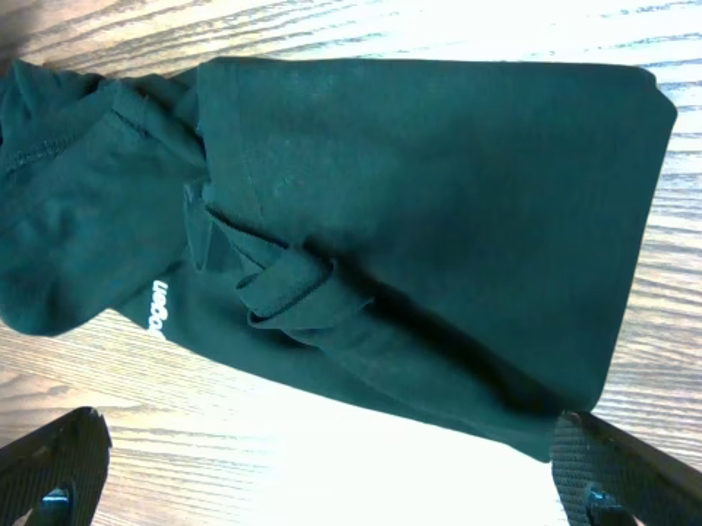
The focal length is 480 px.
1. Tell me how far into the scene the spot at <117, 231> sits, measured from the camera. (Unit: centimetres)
Approx. 23.2 centimetres.
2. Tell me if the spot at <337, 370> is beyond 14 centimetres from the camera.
Yes.
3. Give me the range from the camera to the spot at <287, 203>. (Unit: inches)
Approx. 9.0 inches.
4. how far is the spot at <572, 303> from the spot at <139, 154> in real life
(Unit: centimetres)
Approx. 21.8 centimetres.
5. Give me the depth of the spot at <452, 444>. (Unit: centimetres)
Approx. 27.8 centimetres.
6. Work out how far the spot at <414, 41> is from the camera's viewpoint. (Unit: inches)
Approx. 8.7 inches.
